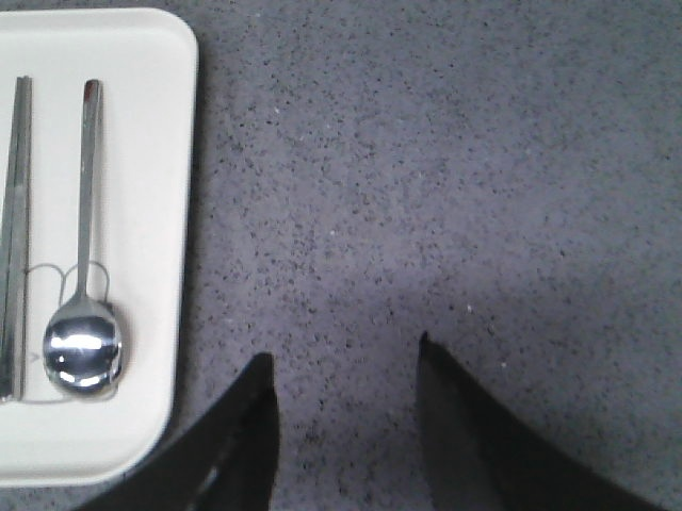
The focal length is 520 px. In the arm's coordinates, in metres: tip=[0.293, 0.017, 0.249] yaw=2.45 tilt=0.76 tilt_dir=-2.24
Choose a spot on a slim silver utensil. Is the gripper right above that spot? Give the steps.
Slim silver utensil: at (81, 341)
Where the gripper would land: (356, 429)
Offset right in the picture ~ -0.127 m
Offset up in the picture ~ 0.040 m
Picture right, in the arm's axes = (cos(yaw), sin(yaw)) = (cos(2.45), sin(2.45)) = (-0.770, 0.638)
Picture up, in the arm's axes = (-sin(yaw), cos(yaw)) = (-0.638, -0.770)
Move = offset right * picture right + offset up * picture up = -0.127 * (-0.770, 0.638) + 0.040 * (-0.638, -0.770) = (0.072, -0.112) m
Target = tip + move = (0.293, 0.017) + (0.072, -0.112) = (0.365, -0.095) m
Distance to move = sqrt(0.072**2 + (-0.112)**2) = 0.133 m
Lined up (within 0.02 m)? 0.133 >= 0.02, so no
